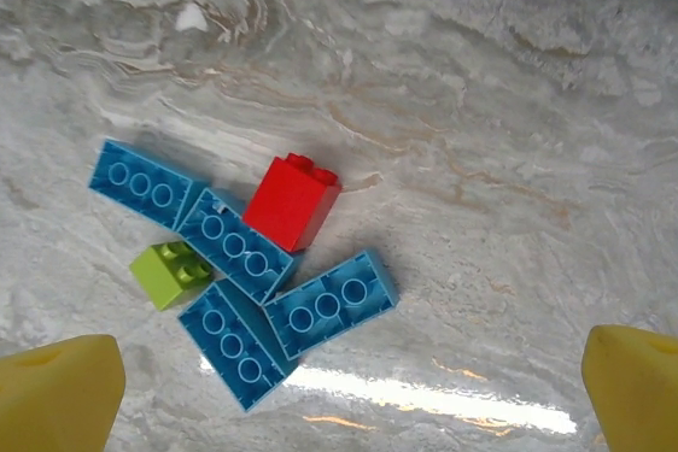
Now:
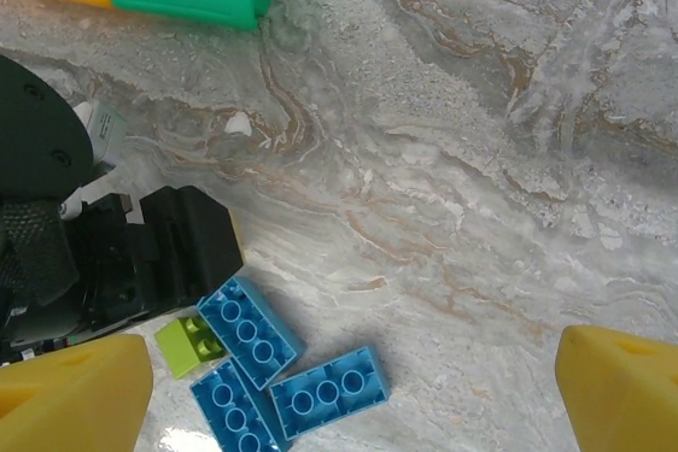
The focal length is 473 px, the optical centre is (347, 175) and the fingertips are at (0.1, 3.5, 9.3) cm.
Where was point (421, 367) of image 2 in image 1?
[431, 267]
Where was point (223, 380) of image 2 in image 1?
[213, 305]
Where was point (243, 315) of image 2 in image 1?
[227, 229]
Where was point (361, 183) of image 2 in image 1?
[340, 67]
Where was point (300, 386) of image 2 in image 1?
[297, 302]
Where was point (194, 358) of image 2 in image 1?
[176, 287]
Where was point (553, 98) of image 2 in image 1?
out of view
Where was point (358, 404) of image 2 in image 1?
[363, 314]
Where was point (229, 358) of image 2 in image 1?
[217, 281]
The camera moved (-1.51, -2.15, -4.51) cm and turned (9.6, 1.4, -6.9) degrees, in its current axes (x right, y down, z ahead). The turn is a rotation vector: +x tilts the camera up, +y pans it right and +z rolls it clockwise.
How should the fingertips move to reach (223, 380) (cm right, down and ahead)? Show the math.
Same point in image 1: (213, 305)
Lens distortion: small
Without the rotation = (213, 305) rotated by (-9.6, -1.4, 6.9) degrees = (171, 377)
Parallax in x = 171 - 223 = -52 px
Pixels from centre = 171 - 347 = -176 px
Depth = (focal length × move right - pixels from centre × move ahead) / parallax = (473 × (-1.51) - (-176) × (-4.51)) / (-52) = (-714.23 - 793.76) / (-52) = -1507.99 / (-52) = 29.0 cm
Right of the camera ≈ -7.7 cm
Down from the camera ≈ 12.7 cm
Offset = (right, down, depth) - fingertips = (-7.7, 12.7, 29.0) - (0.1, 3.5, 9.3) = (-7.8, 9.2, 19.7) cm
Between the fingers? no
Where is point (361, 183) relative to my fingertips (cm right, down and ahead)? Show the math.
Same point in image 1: (340, 67)
Lens distortion: small
Without the rotation = (340, 67) rotated by (-9.6, -1.4, 6.9) degrees = (337, 147)
Parallax in y = 147 - 183 = -36 px
Pixels from centre = 147 - 175 = -28 px
Depth = (focal length × move down - pixels from centre × move ahead) / parallax = (473 × (-2.15) - (-28) × (-4.51)) / (-36) = (-1016.95 - 126.28) / (-36) = -1143.23 / (-36) = 31.8 cm
Right of the camera = (x - centre x) × depth / focal length = (361 - 347) × 31.8 / 473 = 0.9 cm
Down from the camera = (y - centre y) × depth / focal length = (183 - 175) × 31.8 / 473 = 0.5 cm
Offset = (right, down, depth) - fingertips = (0.9, 0.5, 31.8) - (0.1, 3.5, 9.3) = (0.8, -3.0, 22.5) cm
Between the fingers? no
